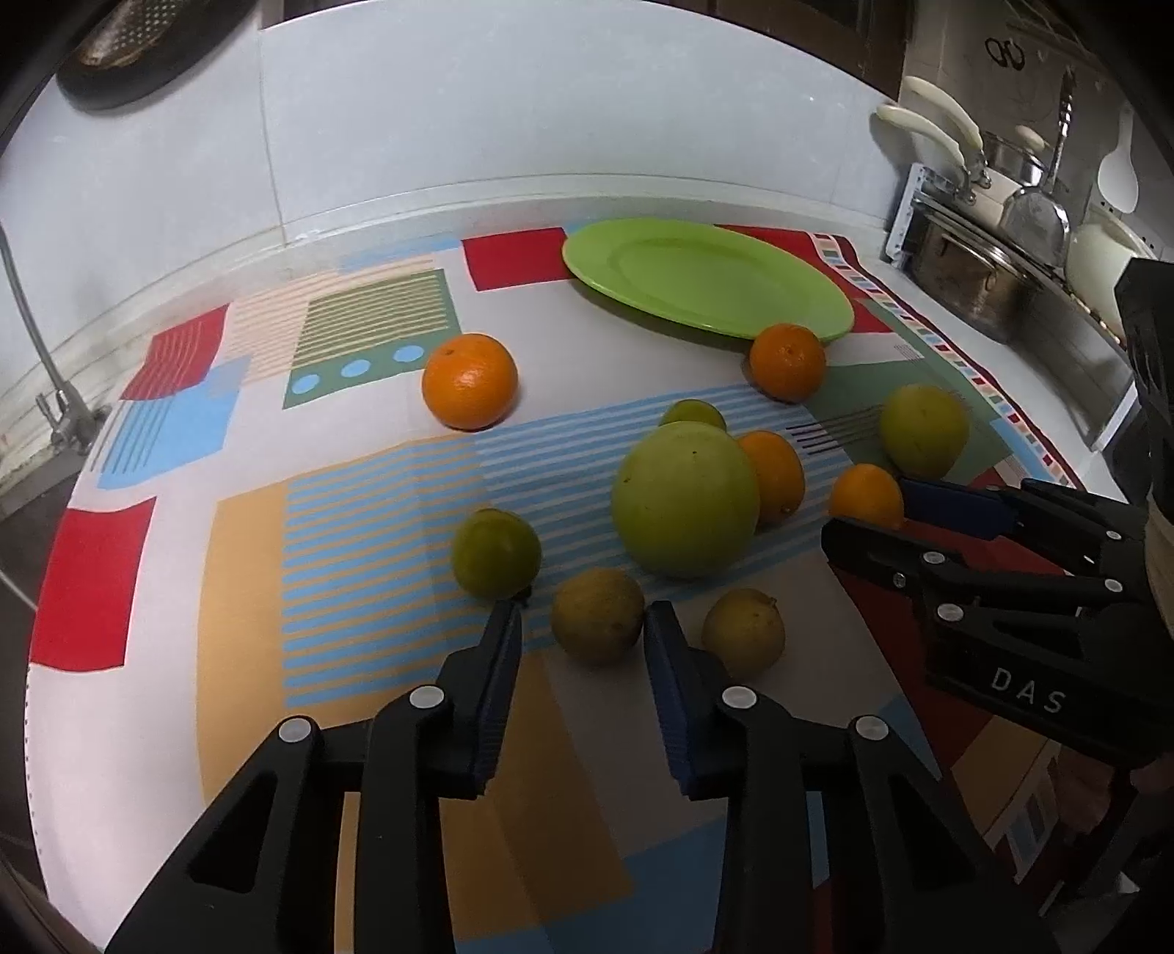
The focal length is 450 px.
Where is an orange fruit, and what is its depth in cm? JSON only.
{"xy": [470, 376], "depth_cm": 16.8}
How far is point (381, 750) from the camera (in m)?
0.061
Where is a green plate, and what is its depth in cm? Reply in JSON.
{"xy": [687, 273], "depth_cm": 30.5}
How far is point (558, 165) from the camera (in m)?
0.308
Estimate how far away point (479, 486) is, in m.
0.170
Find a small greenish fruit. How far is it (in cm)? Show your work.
Pixel: (495, 555)
Endpoints: (450, 553), (541, 553)
Span in the image = 541 − 450 = 91 px
True span ≈ 2.7 cm
Depth = focal length × true span / span in the image = 450 × 2.7 / 91 = 13.4 cm
